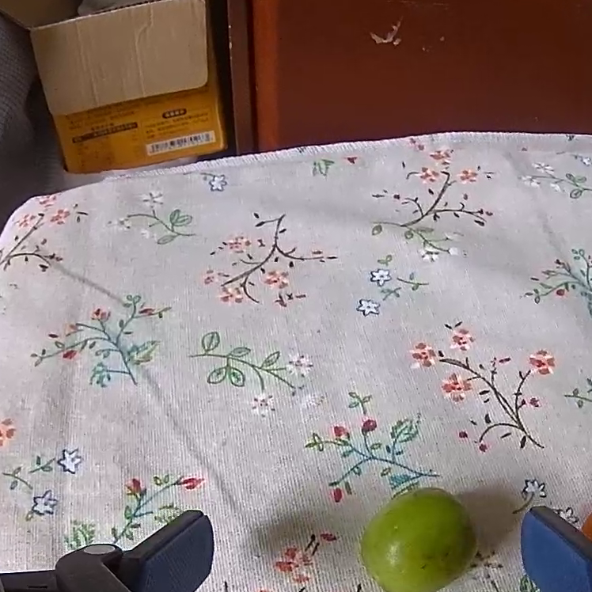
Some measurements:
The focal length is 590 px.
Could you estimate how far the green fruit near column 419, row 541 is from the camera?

15.1 cm

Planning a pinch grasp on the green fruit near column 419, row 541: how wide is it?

3.1 cm

